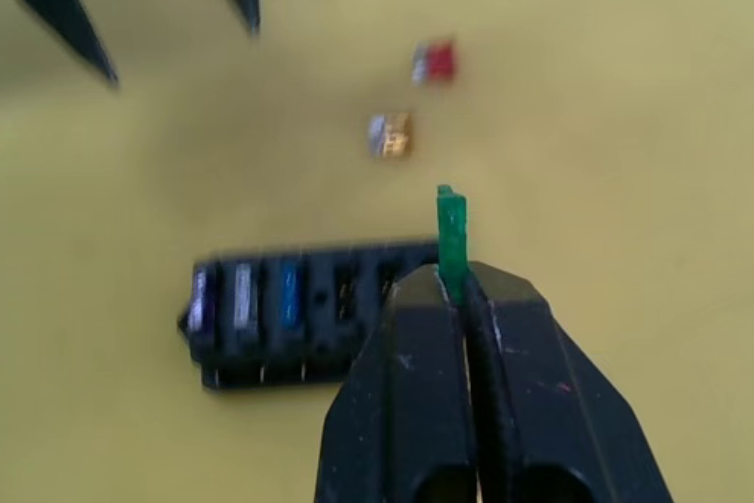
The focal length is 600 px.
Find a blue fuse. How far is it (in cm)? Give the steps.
Pixel: (291, 307)
Edge pixels: (290, 262), (290, 328)
Size in pixels = 328 - 262 = 66 px
Real size: about 2.1 cm
Depth = focal length * real size / size in pixels = 600 * 2.1 / 66 = 19.1 cm
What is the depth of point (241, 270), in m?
0.198
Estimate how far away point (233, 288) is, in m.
0.197
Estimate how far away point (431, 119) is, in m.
0.252
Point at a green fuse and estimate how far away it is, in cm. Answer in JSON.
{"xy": [453, 253], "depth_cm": 9.2}
